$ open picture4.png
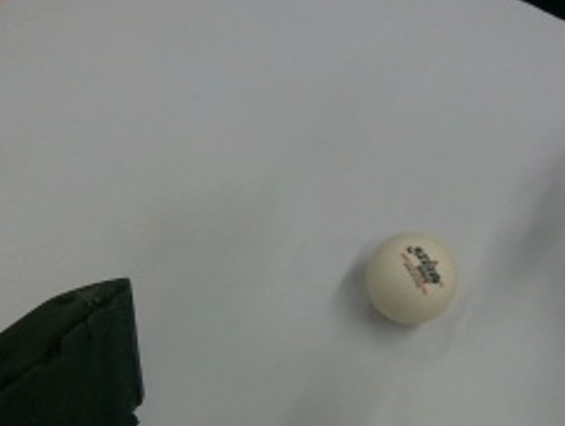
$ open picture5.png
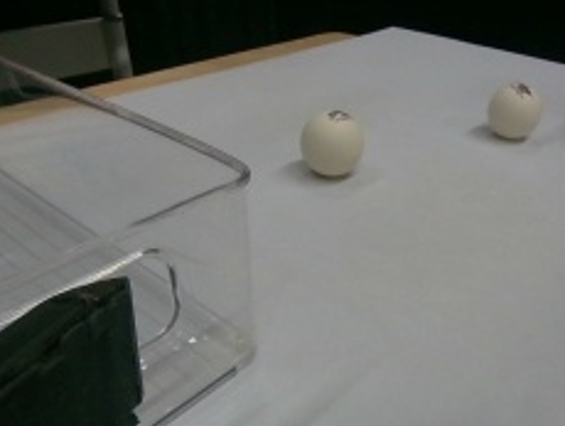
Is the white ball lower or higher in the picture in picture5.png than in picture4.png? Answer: higher
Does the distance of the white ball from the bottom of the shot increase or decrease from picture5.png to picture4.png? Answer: decrease
